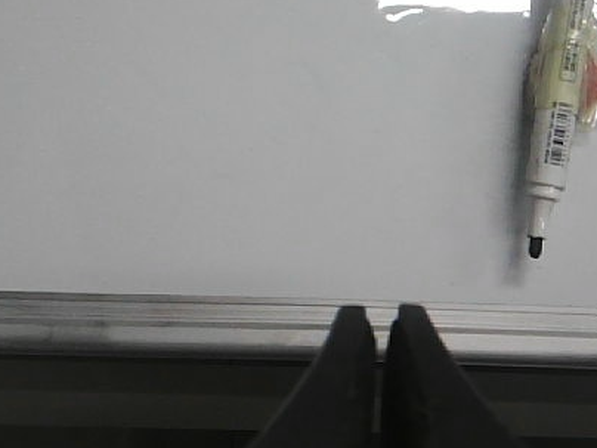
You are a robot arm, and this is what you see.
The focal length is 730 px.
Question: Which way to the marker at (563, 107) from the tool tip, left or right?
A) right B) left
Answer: A

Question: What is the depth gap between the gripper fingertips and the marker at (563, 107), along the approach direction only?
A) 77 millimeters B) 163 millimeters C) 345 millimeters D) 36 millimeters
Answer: B

